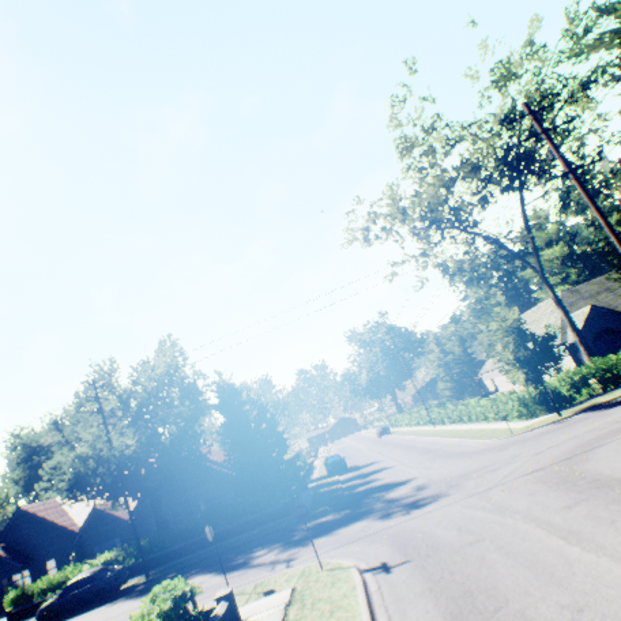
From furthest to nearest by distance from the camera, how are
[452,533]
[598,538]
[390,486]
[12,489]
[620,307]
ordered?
[12,489]
[620,307]
[390,486]
[452,533]
[598,538]

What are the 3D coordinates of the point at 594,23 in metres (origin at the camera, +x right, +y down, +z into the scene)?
(15.96, -16.29, 27.86)

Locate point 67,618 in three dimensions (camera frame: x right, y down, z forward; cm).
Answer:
(-1264, 1604, 2055)

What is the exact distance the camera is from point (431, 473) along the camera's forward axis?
75.2 feet

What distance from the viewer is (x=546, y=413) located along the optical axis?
2722cm

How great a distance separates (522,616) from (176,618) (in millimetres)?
6850

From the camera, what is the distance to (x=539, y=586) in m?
8.13

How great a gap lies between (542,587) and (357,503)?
15.2 meters

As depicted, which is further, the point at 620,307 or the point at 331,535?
the point at 620,307

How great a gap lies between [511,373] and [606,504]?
53.8 ft

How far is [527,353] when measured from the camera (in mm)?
25570

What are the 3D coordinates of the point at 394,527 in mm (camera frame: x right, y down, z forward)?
(2801, 7613, 15267)

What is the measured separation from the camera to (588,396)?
27.7m

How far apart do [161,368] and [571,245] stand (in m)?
70.1

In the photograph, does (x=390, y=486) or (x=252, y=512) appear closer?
(x=390, y=486)

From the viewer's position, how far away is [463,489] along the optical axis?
1707cm

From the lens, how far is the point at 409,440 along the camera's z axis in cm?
4587

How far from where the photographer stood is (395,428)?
253 ft

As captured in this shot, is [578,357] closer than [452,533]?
No

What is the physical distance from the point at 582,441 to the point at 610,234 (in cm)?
780

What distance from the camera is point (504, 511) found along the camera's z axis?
506 inches

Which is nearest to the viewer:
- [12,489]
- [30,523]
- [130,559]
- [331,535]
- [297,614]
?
[297,614]

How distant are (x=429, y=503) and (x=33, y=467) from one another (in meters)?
75.7
